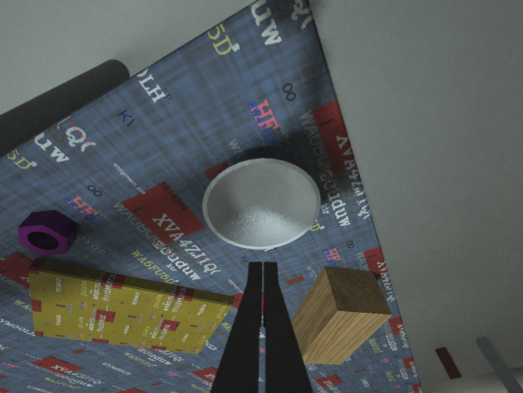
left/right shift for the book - 15 cm to the left
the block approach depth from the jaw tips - 5 cm
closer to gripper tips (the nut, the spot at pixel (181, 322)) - the nut
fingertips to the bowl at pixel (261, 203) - 7 cm
